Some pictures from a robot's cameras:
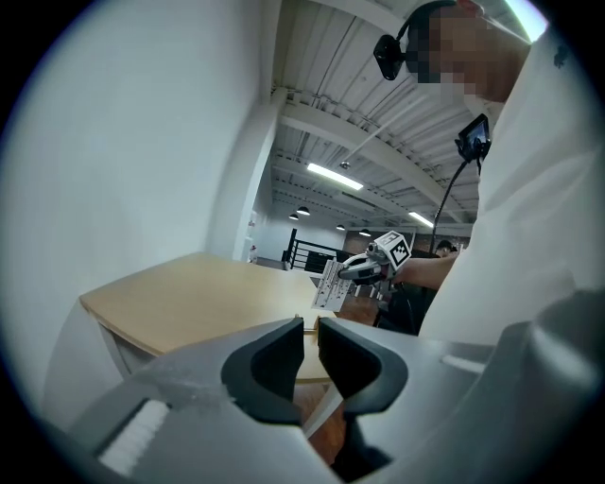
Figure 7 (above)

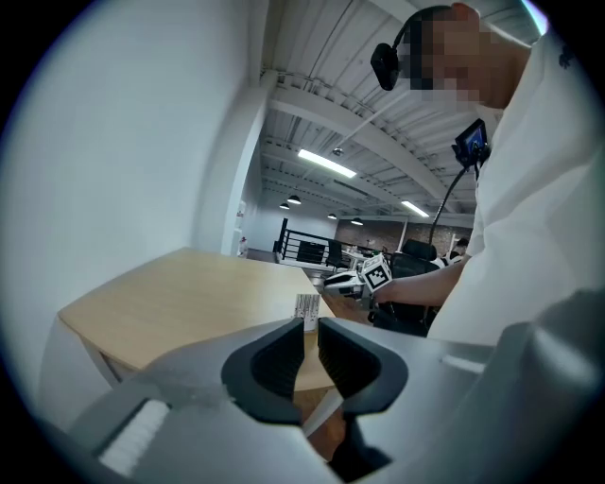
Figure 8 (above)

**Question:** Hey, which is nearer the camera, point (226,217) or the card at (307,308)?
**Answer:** the card at (307,308)

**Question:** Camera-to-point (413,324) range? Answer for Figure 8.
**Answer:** around 1.00 m

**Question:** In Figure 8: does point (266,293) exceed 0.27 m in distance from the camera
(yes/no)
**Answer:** yes

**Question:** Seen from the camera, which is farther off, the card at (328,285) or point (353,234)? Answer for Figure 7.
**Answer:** point (353,234)

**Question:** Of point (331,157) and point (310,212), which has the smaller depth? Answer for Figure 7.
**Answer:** point (331,157)

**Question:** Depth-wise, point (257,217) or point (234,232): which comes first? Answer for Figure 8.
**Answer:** point (234,232)

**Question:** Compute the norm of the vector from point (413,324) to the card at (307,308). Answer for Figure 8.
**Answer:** around 1.21 m

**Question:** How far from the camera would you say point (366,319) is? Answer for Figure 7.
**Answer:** around 2.27 m

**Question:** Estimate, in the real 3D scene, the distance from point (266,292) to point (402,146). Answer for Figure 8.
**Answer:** around 3.15 m

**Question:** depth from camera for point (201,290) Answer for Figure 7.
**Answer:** around 0.54 m

